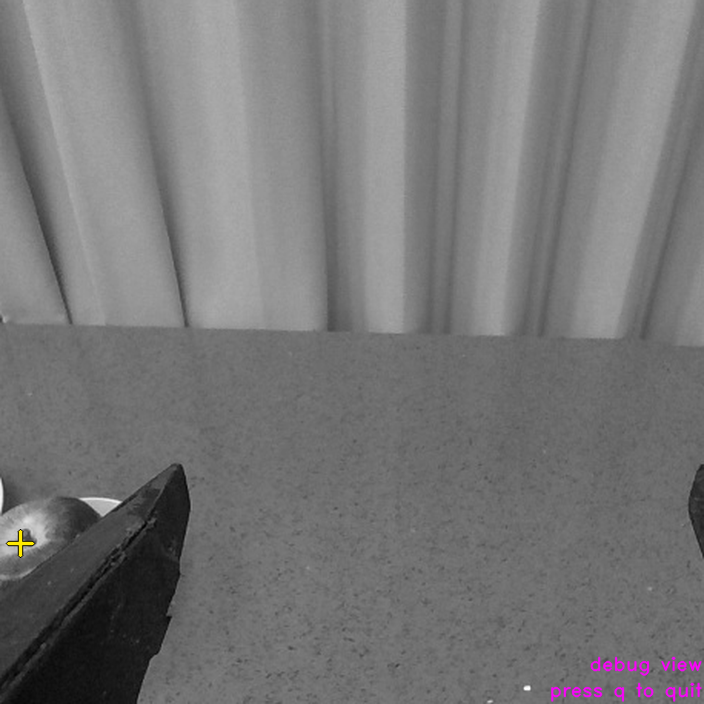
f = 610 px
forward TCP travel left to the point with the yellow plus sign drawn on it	16.4 centimetres.
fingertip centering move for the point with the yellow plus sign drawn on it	21.1 centimetres left and 20.2 centimetres down.
